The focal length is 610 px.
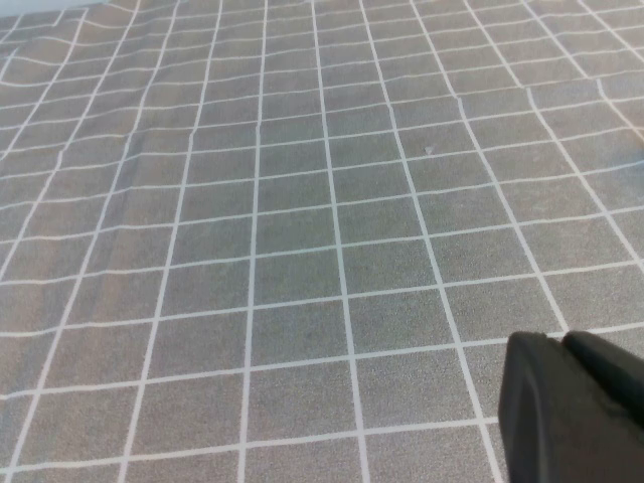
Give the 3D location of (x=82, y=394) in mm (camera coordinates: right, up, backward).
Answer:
(-108, -64, -281)

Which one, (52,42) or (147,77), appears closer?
(147,77)

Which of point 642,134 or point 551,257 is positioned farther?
point 642,134

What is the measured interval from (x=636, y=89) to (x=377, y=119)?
0.624 ft

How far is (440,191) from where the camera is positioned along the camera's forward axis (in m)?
0.376

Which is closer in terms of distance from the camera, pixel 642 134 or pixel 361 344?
pixel 361 344

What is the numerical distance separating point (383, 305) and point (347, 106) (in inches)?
8.41

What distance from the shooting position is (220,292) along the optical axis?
32.4 centimetres

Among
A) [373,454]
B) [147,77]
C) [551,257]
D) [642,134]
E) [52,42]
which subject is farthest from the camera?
[52,42]

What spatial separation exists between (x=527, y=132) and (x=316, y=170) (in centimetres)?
14.7

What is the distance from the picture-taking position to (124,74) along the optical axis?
54.5 cm

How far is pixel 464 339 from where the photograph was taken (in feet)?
0.939

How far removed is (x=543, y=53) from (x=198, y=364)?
1.285 ft

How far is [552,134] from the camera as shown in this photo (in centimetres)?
41.3

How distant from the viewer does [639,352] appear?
0.273 metres

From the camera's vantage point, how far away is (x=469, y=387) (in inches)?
10.46

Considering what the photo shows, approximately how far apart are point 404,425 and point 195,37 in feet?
1.547

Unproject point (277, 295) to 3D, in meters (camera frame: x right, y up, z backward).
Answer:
(-0.022, -0.021, -0.318)

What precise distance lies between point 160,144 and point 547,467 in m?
0.415

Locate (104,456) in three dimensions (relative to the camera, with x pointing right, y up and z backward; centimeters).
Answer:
(-8.9, -8.4, -25.6)

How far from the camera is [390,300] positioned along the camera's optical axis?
0.309 metres

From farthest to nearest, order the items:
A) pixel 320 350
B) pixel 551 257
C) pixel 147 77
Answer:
1. pixel 147 77
2. pixel 551 257
3. pixel 320 350

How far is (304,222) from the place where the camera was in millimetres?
363
